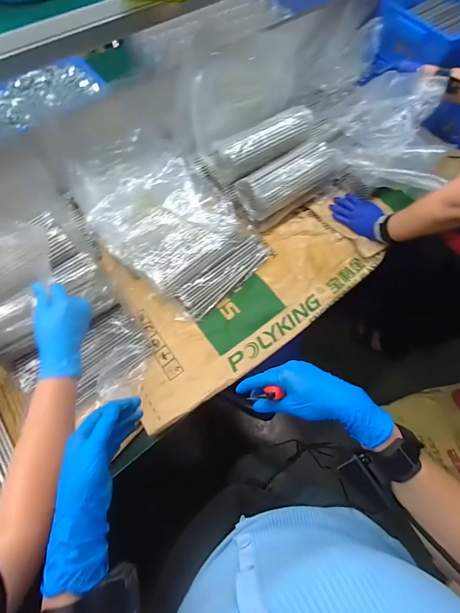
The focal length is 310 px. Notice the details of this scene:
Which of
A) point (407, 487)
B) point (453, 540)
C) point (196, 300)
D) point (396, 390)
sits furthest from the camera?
point (396, 390)

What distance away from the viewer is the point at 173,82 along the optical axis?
0.63m

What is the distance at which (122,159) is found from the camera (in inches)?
28.63

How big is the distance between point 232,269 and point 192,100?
1.271ft

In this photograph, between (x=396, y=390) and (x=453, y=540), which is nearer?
(x=453, y=540)

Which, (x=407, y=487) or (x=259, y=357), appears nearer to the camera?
(x=407, y=487)

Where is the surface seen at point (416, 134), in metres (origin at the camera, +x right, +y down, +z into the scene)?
(0.499, -0.462, 0.774)

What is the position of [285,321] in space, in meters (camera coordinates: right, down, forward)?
(0.123, 0.028, 0.706)

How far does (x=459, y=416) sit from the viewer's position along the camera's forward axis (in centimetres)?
112.7

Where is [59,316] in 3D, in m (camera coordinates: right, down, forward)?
(-0.259, 0.011, 0.486)

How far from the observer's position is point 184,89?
2.058 feet

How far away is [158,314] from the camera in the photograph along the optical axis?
71.7 centimetres

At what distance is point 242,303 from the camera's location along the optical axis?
0.72 m

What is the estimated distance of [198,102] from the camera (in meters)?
0.66

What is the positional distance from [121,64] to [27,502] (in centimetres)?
119.3

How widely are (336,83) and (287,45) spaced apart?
20.1 cm

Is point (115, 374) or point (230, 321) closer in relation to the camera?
point (115, 374)

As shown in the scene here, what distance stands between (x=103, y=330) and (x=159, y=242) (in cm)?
22.0

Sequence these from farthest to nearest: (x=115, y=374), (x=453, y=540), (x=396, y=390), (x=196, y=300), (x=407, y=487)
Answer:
(x=396, y=390) > (x=196, y=300) > (x=115, y=374) > (x=407, y=487) > (x=453, y=540)

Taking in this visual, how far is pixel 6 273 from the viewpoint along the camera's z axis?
55.3 centimetres

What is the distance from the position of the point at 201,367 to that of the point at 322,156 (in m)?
0.58

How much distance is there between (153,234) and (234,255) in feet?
0.64

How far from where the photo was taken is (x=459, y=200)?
557mm
